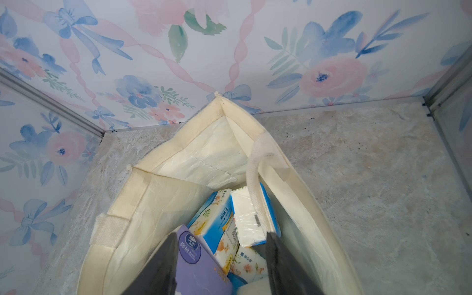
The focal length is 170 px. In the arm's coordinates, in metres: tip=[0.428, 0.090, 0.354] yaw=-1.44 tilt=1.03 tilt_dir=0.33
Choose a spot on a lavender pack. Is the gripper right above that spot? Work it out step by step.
Lavender pack: pixel (199, 257)
Going straight down, the gripper lands at: (273, 250)
Offset right in the image ≈ -0.104 m
Offset up in the image ≈ -0.011 m
Image right, in the arm's axes = (cos(yaw), sin(yaw)) = (cos(-1.44), sin(-1.44)) = (0.130, -0.991)
Image up, in the arm's axes = (-sin(yaw), cos(yaw)) = (0.991, 0.130)
Move = offset right · image right + offset up · image up = -0.104 · (0.130, -0.991) + (-0.011) · (0.991, 0.130) = (-0.024, 0.102) m
New position = tip + move = (0.428, 0.090) + (-0.024, 0.102) = (0.404, 0.192) m
Length of the move = √((-0.024)² + 0.102²) = 0.105 m
Lined up (within 0.02 m)? 0.105 ≥ 0.02, so no
